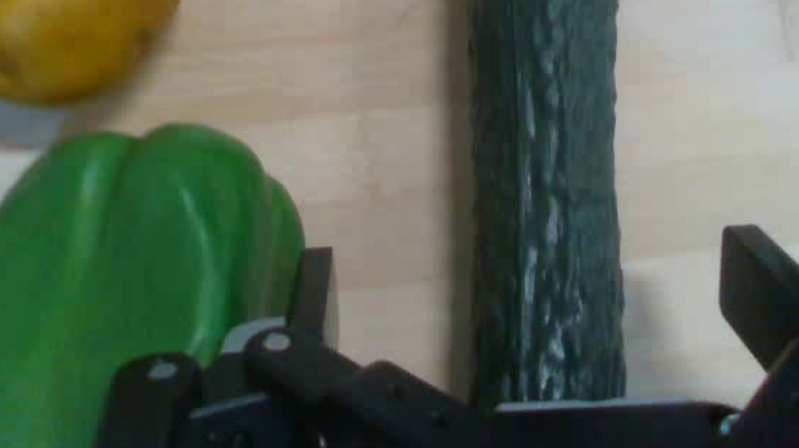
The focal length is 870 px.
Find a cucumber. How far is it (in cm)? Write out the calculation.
Location: (547, 92)
Edges: (471, 91), (615, 90)
Span in the image = sqrt((615 - 471)^2 + (91 - 90)^2) = 144 px
Real span: about 3.5 cm
Depth = focal length * real span / span in the image = 870 * 3.5 / 144 = 21.1 cm
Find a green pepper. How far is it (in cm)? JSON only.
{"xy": [106, 294], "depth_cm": 17.9}
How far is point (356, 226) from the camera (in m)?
0.24
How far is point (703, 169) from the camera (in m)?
0.25
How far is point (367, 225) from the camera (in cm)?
24.5
